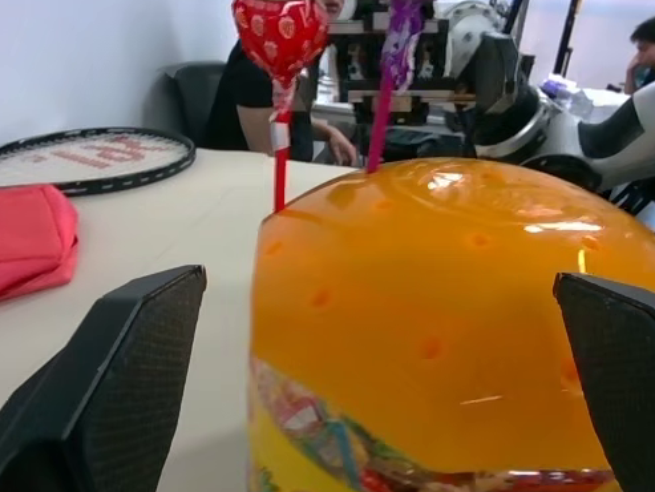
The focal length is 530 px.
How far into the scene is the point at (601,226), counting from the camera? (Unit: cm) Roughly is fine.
Approximately 13 cm
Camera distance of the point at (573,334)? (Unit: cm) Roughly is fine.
Approximately 10 cm
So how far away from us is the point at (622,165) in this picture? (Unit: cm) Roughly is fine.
Approximately 38 cm
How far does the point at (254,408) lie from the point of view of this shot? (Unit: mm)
Approximately 159 mm
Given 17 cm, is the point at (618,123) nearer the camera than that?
No
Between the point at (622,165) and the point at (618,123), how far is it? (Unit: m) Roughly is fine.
Approximately 0.03 m
